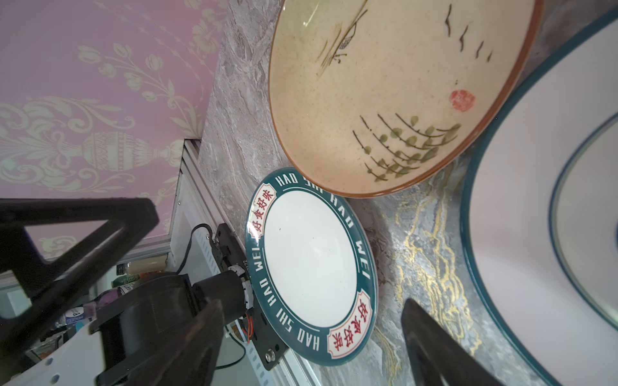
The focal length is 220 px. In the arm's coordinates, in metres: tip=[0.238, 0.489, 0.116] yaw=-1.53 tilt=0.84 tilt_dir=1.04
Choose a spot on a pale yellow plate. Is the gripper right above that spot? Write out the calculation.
Pale yellow plate: pixel (393, 77)
Where the gripper would land: (397, 252)
Offset right in the image ≈ 0.000 m
Offset up in the image ≈ 0.119 m
Image right, in the arm's axes = (cos(yaw), sin(yaw)) = (cos(-1.53), sin(-1.53)) = (0.041, -0.999)
Image up, in the arm's axes = (-sin(yaw), cos(yaw)) = (0.999, 0.041)
Move = offset right * image right + offset up * image up = 0.000 * (0.041, -0.999) + 0.119 * (0.999, 0.041) = (0.119, 0.005) m
New position = tip + move = (0.238, 0.489) + (0.119, 0.005) = (0.357, 0.494) m
Distance to move = sqrt(0.119^2 + 0.005^2) = 0.119 m
Lined up (within 0.02 m)? 0.119 >= 0.02, so no
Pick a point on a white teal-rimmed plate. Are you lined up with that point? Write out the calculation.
White teal-rimmed plate: pixel (539, 200)
Where the gripper would land: (397, 252)
Offset right in the image ≈ 0.074 m
Offset up in the image ≈ 0.043 m
Image right, in the arm's axes = (cos(yaw), sin(yaw)) = (cos(-1.53), sin(-1.53)) = (0.041, -0.999)
Image up, in the arm's axes = (-sin(yaw), cos(yaw)) = (0.999, 0.041)
Move = offset right * image right + offset up * image up = 0.074 * (0.041, -0.999) + 0.043 * (0.999, 0.041) = (0.046, -0.072) m
New position = tip + move = (0.238, 0.489) + (0.046, -0.072) = (0.284, 0.417) m
Distance to move = sqrt(0.046^2 + (-0.072)^2) = 0.085 m
Lined up (within 0.02 m)? 0.085 >= 0.02, so no
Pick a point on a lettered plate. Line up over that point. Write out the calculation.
Lettered plate: pixel (310, 258)
Where the gripper would land: (397, 252)
Offset right in the image ≈ -0.088 m
Offset up in the image ≈ -0.024 m
Image right, in the arm's axes = (cos(yaw), sin(yaw)) = (cos(-1.53), sin(-1.53)) = (0.041, -0.999)
Image up, in the arm's axes = (-sin(yaw), cos(yaw)) = (0.999, 0.041)
Move = offset right * image right + offset up * image up = -0.088 * (0.041, -0.999) + (-0.024) * (0.999, 0.041) = (-0.028, 0.087) m
New position = tip + move = (0.238, 0.489) + (-0.028, 0.087) = (0.210, 0.576) m
Distance to move = sqrt((-0.028)^2 + 0.087^2) = 0.091 m
Lined up before the move (within 0.02 m)? 0.091 >= 0.02, so no
